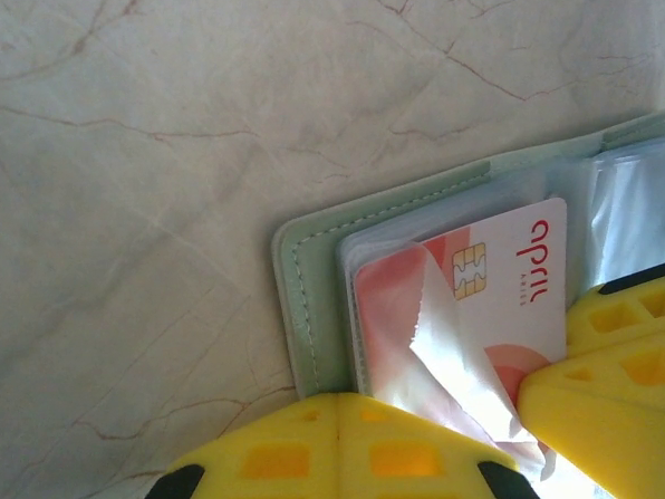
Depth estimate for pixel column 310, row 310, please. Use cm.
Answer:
about 8.5 cm
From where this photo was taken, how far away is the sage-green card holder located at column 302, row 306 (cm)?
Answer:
about 8.4 cm
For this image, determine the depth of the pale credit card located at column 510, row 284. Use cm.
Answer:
about 9.6 cm
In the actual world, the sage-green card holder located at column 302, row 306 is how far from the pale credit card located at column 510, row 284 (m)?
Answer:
about 0.047 m
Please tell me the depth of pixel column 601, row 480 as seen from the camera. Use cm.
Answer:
about 10.0 cm
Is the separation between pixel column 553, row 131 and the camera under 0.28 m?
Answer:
yes
